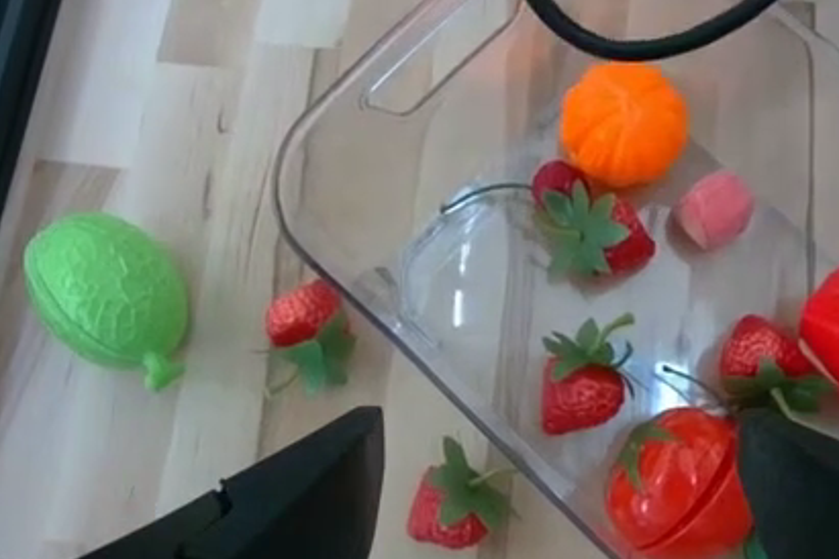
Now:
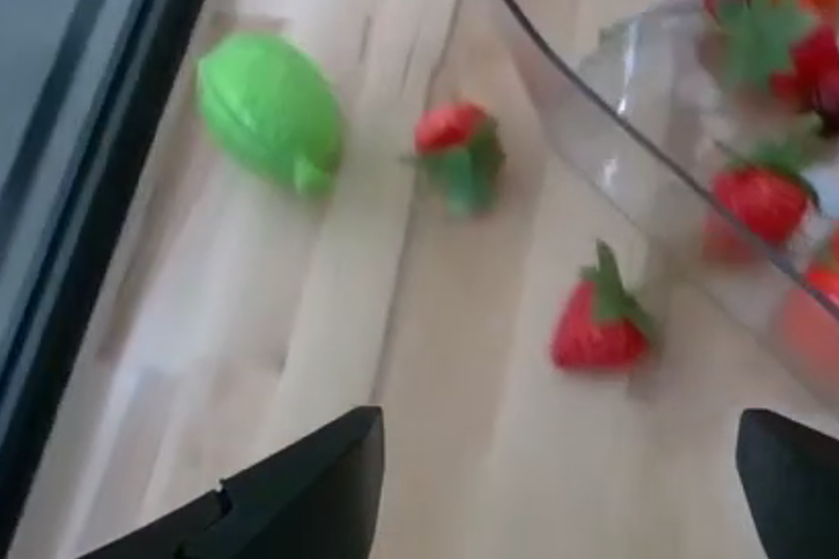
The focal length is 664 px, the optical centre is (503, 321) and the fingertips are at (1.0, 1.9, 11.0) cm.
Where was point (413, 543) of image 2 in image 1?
out of view
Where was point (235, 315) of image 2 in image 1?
[89, 502]
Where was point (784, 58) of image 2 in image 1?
[601, 260]
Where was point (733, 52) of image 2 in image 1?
[561, 238]
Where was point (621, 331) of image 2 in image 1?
[466, 523]
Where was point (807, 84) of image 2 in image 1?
[621, 276]
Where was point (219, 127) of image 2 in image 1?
[55, 327]
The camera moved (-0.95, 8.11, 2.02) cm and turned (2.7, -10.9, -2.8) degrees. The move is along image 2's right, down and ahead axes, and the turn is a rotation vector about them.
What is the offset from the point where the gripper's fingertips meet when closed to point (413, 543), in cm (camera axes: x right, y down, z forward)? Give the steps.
Same point in image 1: out of view, so can't triangulate
Depth by eye ≈ 23.3 cm
Right of the camera = (x - centre x) * depth / focal length = (413 - 503) * 23.3 / 664 = -3.2 cm
Down from the camera = (y - centre y) * depth / focal length = (543 - 321) * 23.3 / 664 = 7.8 cm
Offset = (right, down, depth) - fingertips = (-3.2, 7.8, 23.3) - (1.0, 1.9, 11.0) = (-4.2, 5.9, 12.3) cm
Between the fingers? no
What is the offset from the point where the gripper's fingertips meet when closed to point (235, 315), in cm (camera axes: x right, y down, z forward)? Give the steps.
Same point in image 1: (89, 502)
Lens distortion: small
Without the rotation = (89, 502) rotated by (-2.7, 10.9, 2.8) degrees = (236, 502)
Parallax in y = 502 - 315 = 187 px
Pixels from centre = 502 - 321 = 181 px
Depth = (focal length * move down - pixels from centre * move ahead) / parallax = (664 * 8.11 - 181 * 2.02) / 187 = (5385.04 - 365.62) / 187 = 5019.42 / 187 = 26.8 cm
Right of the camera = (x - centre x) * depth / focal length = (235 - 503) * 26.8 / 664 = -10.8 cm
Down from the camera = (y - centre y) * depth / focal length = (315 - 321) * 26.8 / 664 = -0.2 cm
Offset = (right, down, depth) - fingertips = (-10.8, -0.2, 26.8) - (1.0, 1.9, 11.0) = (-11.8, -2.1, 15.8) cm
Between the fingers? no
